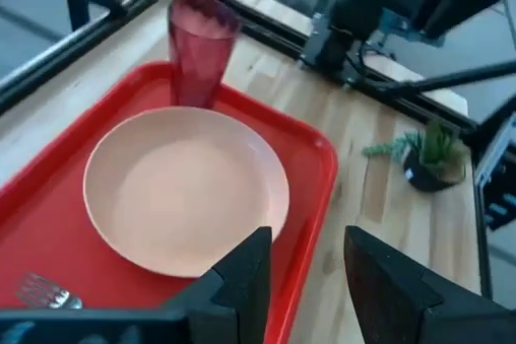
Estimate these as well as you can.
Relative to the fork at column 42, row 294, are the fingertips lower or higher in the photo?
Higher
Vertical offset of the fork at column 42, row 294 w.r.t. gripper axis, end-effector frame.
Down by 16.1cm
